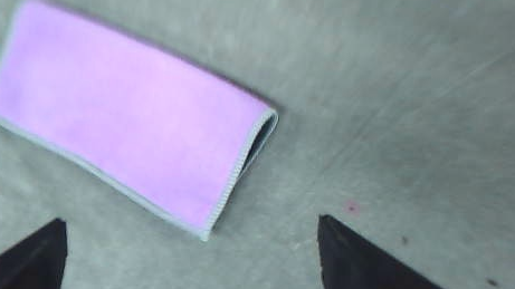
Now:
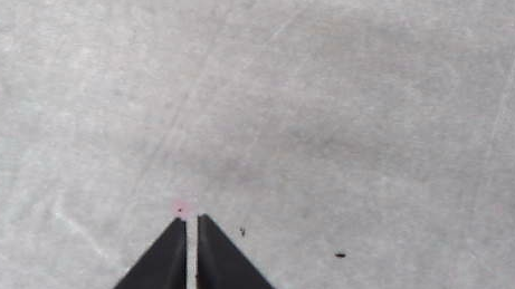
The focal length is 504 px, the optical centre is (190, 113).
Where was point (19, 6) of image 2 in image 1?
[243, 10]
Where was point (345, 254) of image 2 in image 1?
[498, 283]
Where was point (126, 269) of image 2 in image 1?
[297, 244]
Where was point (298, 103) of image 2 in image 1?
[482, 140]
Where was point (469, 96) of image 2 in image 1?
out of view
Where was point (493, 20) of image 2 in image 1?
out of view
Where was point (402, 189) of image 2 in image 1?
out of view
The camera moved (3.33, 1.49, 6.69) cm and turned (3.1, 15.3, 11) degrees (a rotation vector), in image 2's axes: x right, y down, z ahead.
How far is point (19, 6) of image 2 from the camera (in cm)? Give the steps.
In image 1: (243, 10)
Lens distortion: small
Corrected for the turn = (243, 10) rotated by (-3.1, -15.3, -11) degrees = (90, 42)
Disparity in x = 90 - 19 = 71 px
Pixels from centre = 90 - 190 = -100 px
Depth = (focal length · move right - pixels from centre · move ahead) / disparity = (504 · 3.33 - (-100) · 6.69) / 71 = (1678.32 - (-669)) / 71 = 2347.32 / 71 = 33.1 cm
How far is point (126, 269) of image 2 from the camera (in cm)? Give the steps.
In image 1: (297, 244)
Lens distortion: small
Corrected for the turn = (297, 244) rotated by (-3.1, -15.3, -11) degrees = (187, 260)
Disparity in x = 187 - 126 = 61 px
Pixels from centre = 187 - 190 = -3 px
Depth = (focal length · move right - pixels from centre · move ahead) / disparity = (504 · 3.33 - (-3) · 6.69) / 61 = (1678.32 - (-20.07)) / 61 = 1698.39 / 61 = 27.8 cm
